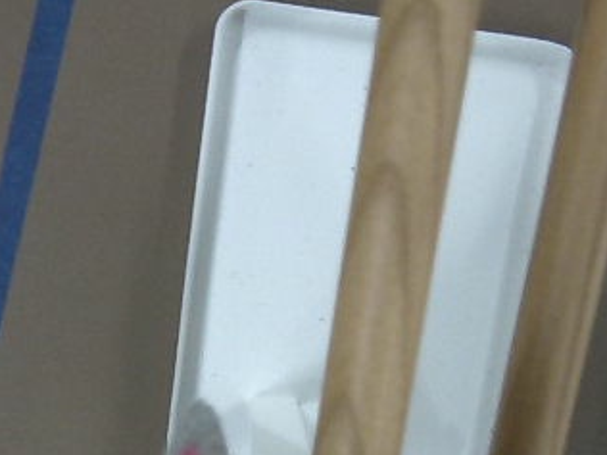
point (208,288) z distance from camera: 10.7 inches
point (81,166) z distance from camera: 10.4 inches
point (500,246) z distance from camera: 11.0 inches
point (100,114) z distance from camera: 10.4 inches
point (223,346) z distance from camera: 10.8 inches
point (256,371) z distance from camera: 10.9 inches
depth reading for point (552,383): 7.0 inches
